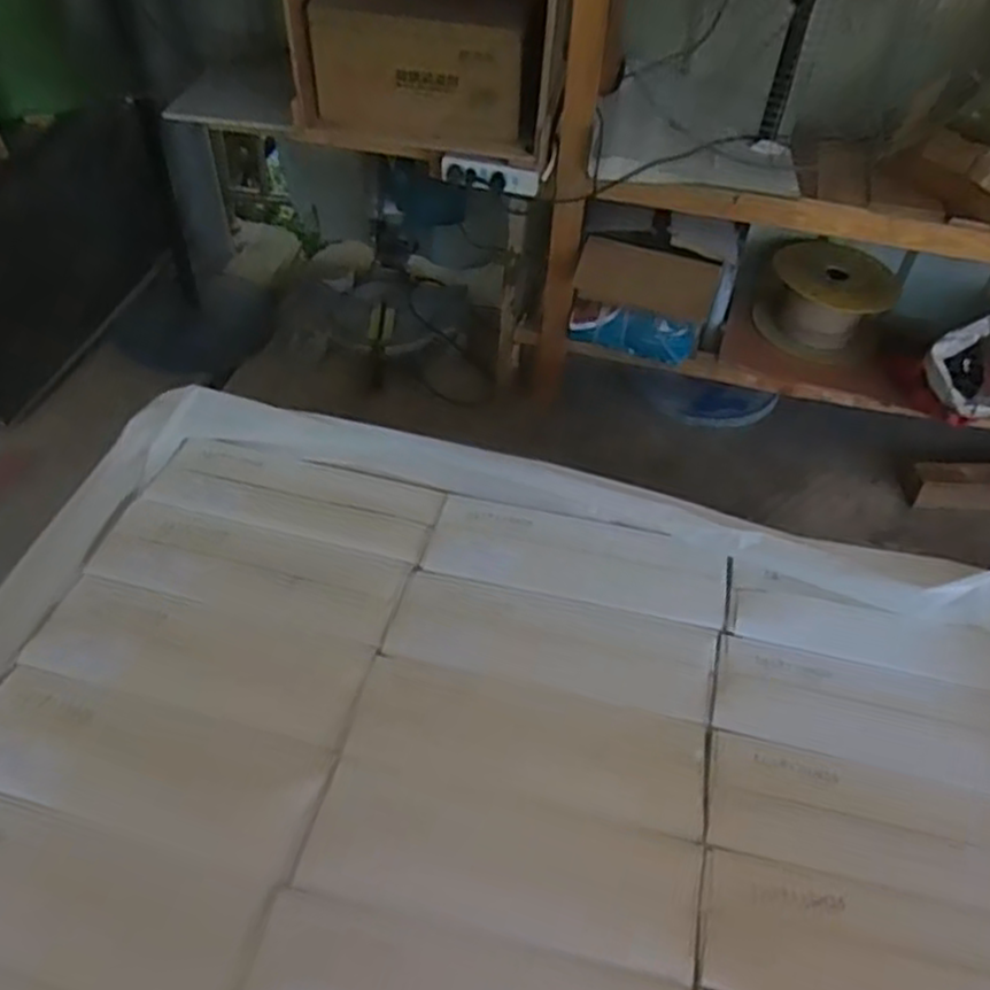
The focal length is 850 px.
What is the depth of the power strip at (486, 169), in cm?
172.4
